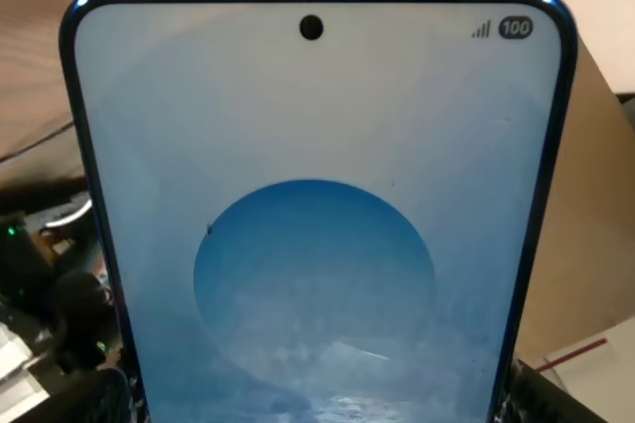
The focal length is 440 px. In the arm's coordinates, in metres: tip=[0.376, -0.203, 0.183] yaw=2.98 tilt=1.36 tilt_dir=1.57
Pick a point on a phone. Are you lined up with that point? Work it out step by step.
Phone: pixel (317, 124)
Where the gripper would land if lowered vertically: (318, 379)
Gap right in the picture ≈ 0.031 m
Gap up in the picture ≈ 0.013 m
Picture right, in the arm's axes = (cos(yaw), sin(yaw)) = (cos(2.98), sin(2.98)) = (-0.987, 0.161)
Picture up, in the arm's axes = (-sin(yaw), cos(yaw)) = (-0.161, -0.987)
Move = gap right · picture right + gap up · picture up = 0.031 · (-0.987, 0.161) + 0.013 · (-0.161, -0.987) = (-0.033, -0.008) m
Target = tip + move = (0.376, -0.203) + (-0.033, -0.008) = (0.343, -0.211) m
Distance to move = √((-0.033)² + (-0.008)²) = 0.034 m
Lined up (within 0.02 m)? 0.034 ≥ 0.02, so no
